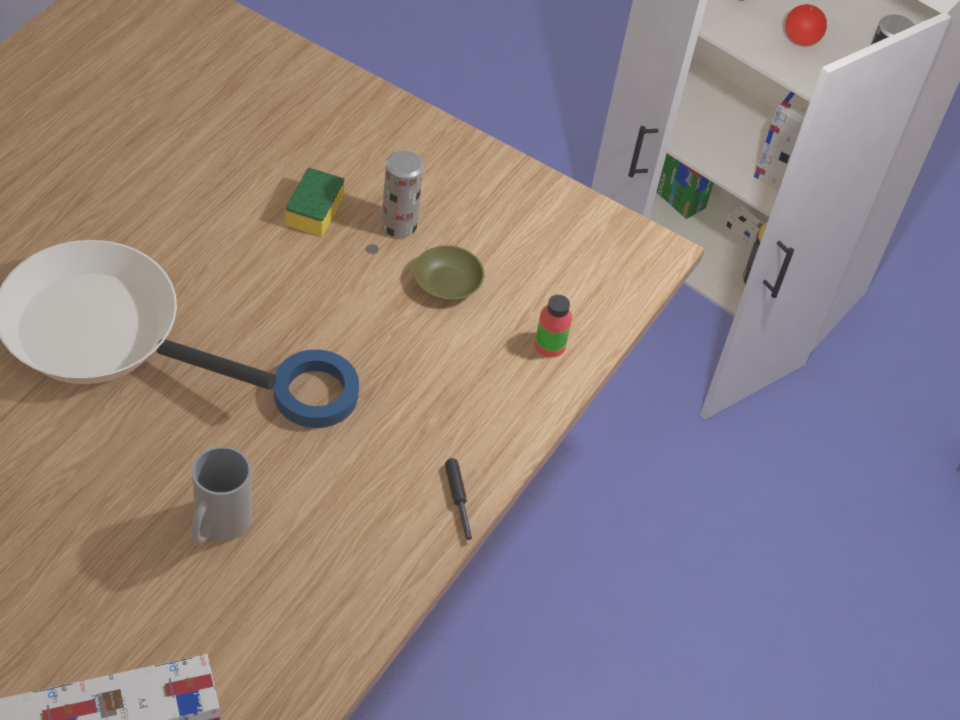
> Next, the distance between the screwdriver seen at 458,492 and the can seen at 402,193. I need it in feet.
1.5 feet
> Along the viewing direction, how far away is the sponge seen at 315,201? I need it in feet.
7.9 feet
> i need the depth for the can seen at 402,193
I need it in feet.
7.7 feet
> How far is the mug seen at 225,507 from me, looking through this camera? I need it in feet.
6.6 feet
> camera to the screwdriver seen at 458,492 distance pls
I need it in feet.
7.0 feet
> How far does pixel 663,296 lie from the point of view of this shot? I need it in feet.
7.9 feet
> Relative to the camera, is pixel 287,410 nearer than pixel 462,107?
yes
